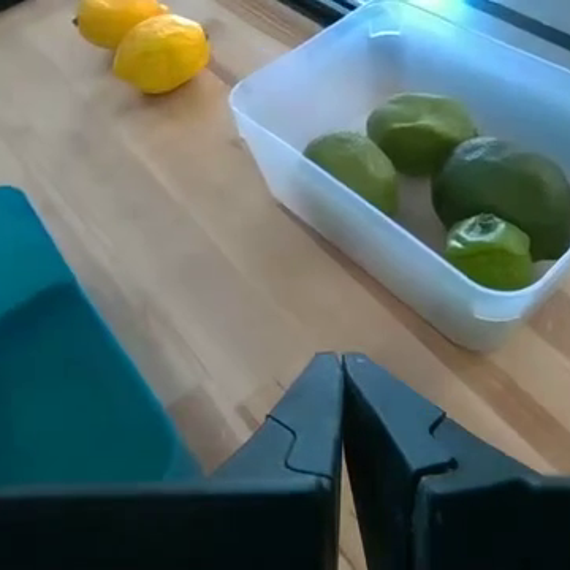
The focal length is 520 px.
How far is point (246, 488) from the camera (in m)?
0.034
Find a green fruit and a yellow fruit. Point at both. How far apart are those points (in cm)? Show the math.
Green fruit: pixel (499, 181), depth ≈ 24.0 cm
Yellow fruit: pixel (160, 57), depth ≈ 36.2 cm
Offset across the image ≈ 22.2 cm
Depth offset = 36.2 − 24.0 = 12.2 cm
Total distance = √(offset across the image² + depth offset²) = √(22.2² + 12.2²) = 25.3 cm
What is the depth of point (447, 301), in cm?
21.7
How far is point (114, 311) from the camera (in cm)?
28.6
